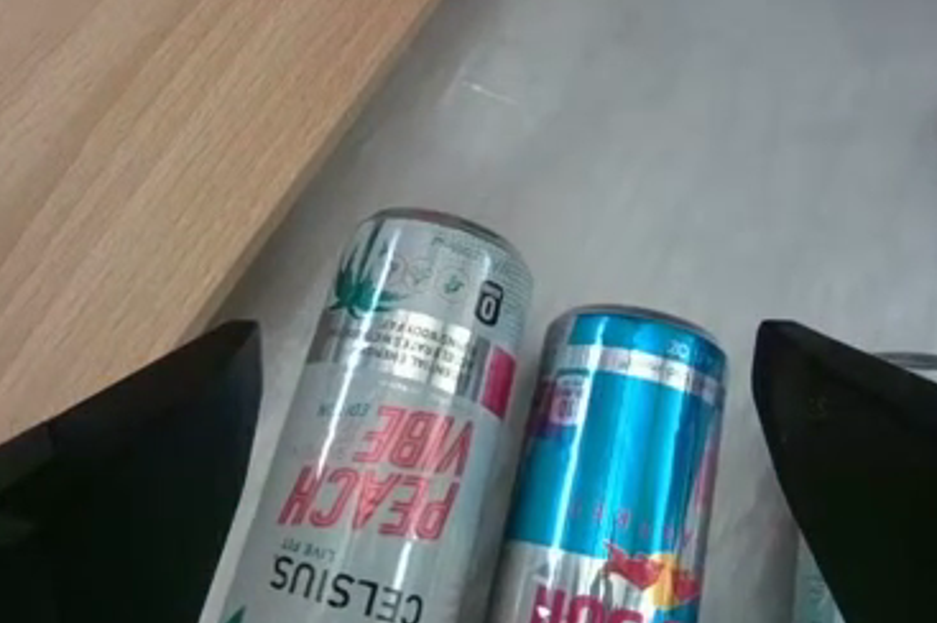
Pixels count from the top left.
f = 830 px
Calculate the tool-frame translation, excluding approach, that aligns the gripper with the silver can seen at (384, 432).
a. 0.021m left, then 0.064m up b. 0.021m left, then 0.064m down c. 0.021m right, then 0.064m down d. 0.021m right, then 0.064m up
b
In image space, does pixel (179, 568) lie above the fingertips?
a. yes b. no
b
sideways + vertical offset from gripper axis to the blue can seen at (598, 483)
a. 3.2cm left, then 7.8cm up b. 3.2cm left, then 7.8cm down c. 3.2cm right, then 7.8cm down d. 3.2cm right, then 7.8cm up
c
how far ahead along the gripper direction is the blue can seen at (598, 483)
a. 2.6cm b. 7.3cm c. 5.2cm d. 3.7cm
b
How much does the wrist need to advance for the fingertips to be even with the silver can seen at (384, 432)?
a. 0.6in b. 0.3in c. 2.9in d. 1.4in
c
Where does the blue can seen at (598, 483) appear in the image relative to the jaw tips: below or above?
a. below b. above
a
